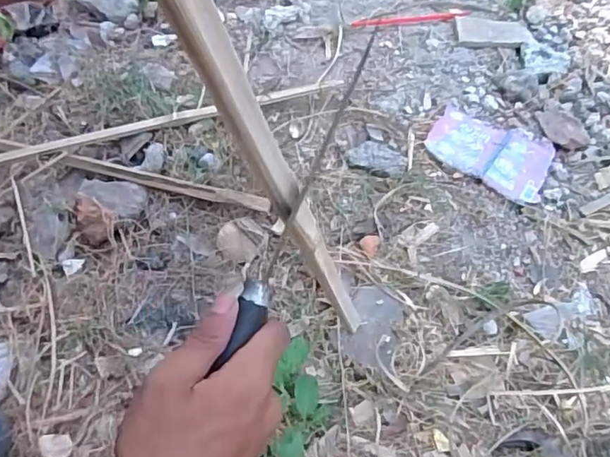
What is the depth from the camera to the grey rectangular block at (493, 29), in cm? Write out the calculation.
Edges: (455, 30), (531, 34)
True size across the view ≈ 11.9 cm
Size in the image = √((531 - 455)² + (34 - 30)²) = 76 px
Focal length ≈ 540 px
Depth = focal length × true size / size in the image = 540 × 11.9 / 76 = 84.6 cm
